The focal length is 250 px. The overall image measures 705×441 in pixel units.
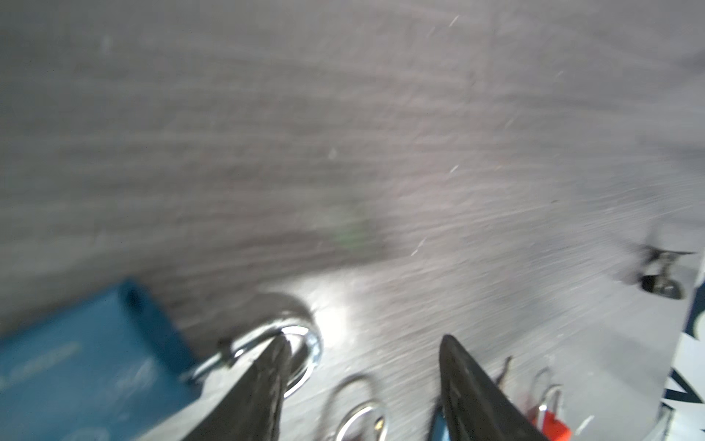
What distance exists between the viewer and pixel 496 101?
0.134 m

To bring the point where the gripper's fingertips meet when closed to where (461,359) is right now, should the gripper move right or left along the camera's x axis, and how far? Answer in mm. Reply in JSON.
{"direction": "right", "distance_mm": 32}

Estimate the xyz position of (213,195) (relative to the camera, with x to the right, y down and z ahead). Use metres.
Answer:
(-0.052, -0.005, 0.085)

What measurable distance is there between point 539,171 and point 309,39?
0.516 ft

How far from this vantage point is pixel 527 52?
13.7 centimetres

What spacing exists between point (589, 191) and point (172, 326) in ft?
0.900

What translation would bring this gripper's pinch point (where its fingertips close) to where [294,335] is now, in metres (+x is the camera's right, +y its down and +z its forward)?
(-0.029, 0.001, 0.015)

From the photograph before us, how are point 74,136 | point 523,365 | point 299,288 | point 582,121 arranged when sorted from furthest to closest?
point 523,365, point 582,121, point 299,288, point 74,136

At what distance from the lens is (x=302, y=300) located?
107mm

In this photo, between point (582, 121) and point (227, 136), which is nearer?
point (227, 136)

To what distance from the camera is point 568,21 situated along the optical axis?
0.146 metres

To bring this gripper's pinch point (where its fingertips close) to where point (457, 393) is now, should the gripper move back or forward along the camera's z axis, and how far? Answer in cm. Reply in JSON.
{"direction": "back", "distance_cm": 1.7}

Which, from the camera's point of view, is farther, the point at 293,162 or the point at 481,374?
the point at 293,162

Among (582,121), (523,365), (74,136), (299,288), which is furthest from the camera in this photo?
(523,365)

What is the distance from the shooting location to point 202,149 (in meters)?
0.082

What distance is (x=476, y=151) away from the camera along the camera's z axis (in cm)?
13.4

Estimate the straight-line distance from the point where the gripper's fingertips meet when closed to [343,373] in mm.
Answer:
41

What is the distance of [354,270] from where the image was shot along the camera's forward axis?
0.115m

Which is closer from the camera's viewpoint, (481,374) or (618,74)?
(481,374)

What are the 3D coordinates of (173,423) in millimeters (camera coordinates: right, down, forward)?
(-72, 76, 94)

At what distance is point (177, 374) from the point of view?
80 mm

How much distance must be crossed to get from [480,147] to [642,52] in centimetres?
18.1

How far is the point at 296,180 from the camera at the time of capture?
0.317 feet

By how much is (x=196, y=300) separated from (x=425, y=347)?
0.403 ft

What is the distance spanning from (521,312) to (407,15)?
197 millimetres

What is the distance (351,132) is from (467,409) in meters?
0.096

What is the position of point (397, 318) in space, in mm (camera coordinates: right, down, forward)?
(20, 54, 133)
